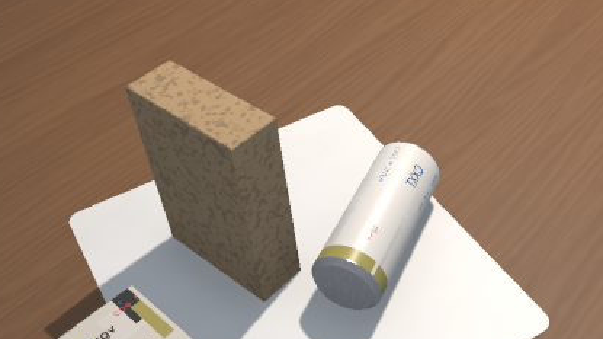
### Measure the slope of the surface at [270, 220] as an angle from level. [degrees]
90°

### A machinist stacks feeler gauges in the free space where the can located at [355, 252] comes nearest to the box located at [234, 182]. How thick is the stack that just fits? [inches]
0.8 in

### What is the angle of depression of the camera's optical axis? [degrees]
43°

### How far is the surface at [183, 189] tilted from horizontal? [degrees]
90°

